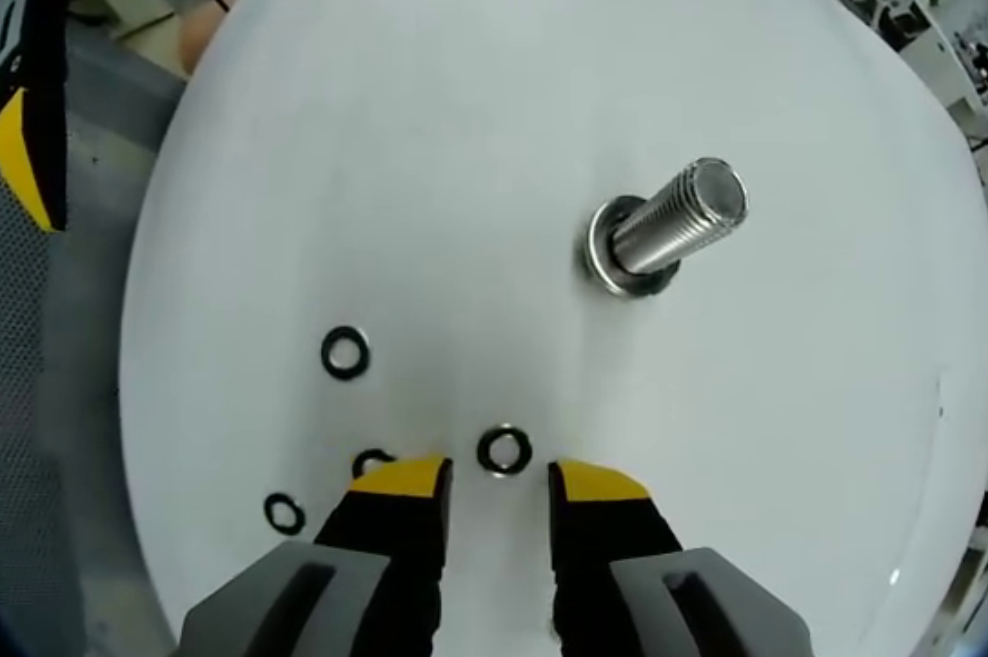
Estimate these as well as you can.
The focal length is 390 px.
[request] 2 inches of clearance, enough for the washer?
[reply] yep
